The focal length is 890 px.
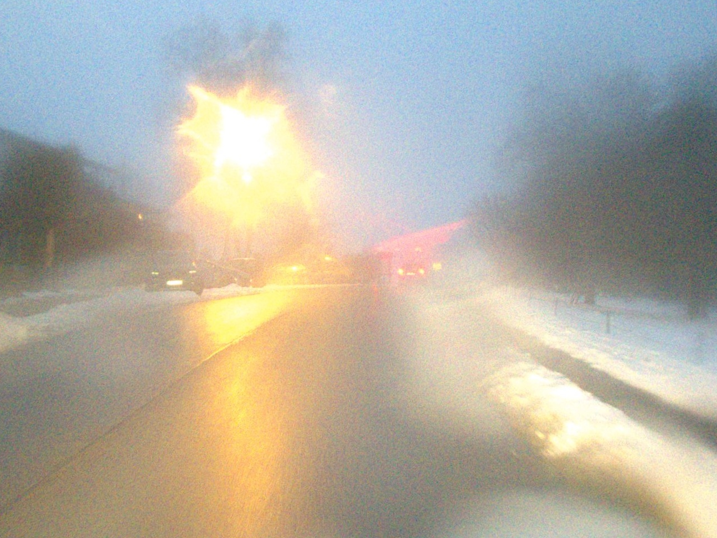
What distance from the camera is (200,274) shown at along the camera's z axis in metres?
31.6

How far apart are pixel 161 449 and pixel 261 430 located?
94cm

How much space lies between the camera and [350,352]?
43.4 feet

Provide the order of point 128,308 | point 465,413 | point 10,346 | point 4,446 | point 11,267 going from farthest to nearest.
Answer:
1. point 11,267
2. point 128,308
3. point 10,346
4. point 465,413
5. point 4,446

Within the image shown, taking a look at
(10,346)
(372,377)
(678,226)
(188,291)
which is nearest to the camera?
(372,377)

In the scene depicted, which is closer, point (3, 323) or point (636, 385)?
point (636, 385)

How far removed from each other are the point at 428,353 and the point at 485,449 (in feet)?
21.9

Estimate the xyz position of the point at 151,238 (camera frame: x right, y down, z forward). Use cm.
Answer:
(-986, -137, 4218)

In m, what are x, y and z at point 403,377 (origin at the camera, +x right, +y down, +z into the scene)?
(0.54, 1.24, 10.81)

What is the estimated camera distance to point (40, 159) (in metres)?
26.7

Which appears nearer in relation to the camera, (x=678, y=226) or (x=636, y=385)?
(x=636, y=385)

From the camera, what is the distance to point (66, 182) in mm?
26797

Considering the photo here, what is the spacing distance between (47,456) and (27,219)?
22.0 meters

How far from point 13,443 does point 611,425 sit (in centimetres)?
455

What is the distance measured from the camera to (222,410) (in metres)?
8.44

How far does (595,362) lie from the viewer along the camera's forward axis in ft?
37.8

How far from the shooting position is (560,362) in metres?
11.4

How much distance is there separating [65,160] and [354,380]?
19.5 meters

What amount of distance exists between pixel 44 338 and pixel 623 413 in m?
9.91

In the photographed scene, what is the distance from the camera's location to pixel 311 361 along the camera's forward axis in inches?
474

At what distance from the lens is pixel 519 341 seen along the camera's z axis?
14.1 m

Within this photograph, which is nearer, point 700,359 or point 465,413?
point 465,413

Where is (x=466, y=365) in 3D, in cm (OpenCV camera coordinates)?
(144, 123, 1204)
